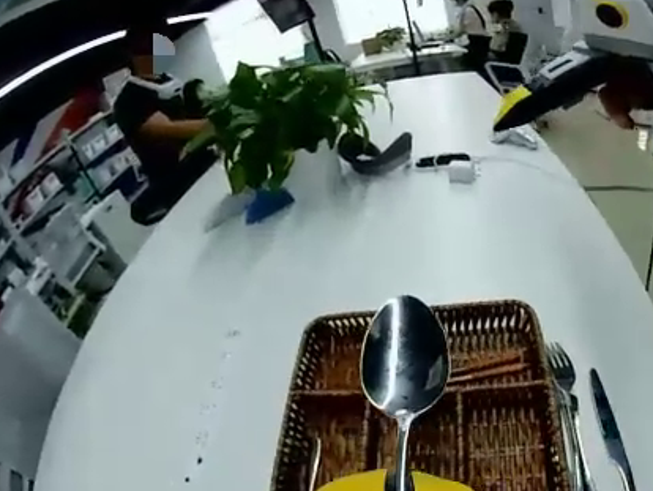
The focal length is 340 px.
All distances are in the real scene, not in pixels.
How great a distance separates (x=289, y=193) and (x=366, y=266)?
329 mm

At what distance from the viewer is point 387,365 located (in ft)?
0.444

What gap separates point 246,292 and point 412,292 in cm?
28.4

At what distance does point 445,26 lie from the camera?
3785 mm

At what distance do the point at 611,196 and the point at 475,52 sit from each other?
6.020 feet

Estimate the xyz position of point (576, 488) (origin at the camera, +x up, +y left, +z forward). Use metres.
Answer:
(-0.200, -0.203, 0.163)

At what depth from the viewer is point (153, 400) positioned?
44.7 cm

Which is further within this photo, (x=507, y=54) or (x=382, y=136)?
(x=507, y=54)

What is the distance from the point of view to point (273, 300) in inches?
20.24

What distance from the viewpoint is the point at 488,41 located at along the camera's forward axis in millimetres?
2483

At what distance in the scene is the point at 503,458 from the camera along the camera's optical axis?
0.219 m

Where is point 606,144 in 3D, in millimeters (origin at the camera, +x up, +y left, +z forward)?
(990, -2182, 1945)

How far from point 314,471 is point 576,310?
1.157ft

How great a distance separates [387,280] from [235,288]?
0.278 metres

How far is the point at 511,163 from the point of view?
61.6 centimetres

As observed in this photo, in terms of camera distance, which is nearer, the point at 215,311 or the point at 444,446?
the point at 444,446

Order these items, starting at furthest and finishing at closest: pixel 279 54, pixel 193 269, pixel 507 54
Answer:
pixel 279 54
pixel 507 54
pixel 193 269

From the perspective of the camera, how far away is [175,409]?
415 mm

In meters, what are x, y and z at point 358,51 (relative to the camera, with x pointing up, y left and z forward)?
(3.067, -0.313, 4.593)

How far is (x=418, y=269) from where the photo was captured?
1.498 feet

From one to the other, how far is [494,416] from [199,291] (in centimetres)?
55.9

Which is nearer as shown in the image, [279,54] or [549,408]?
[549,408]

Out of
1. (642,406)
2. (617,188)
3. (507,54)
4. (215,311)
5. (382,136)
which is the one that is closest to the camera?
(642,406)
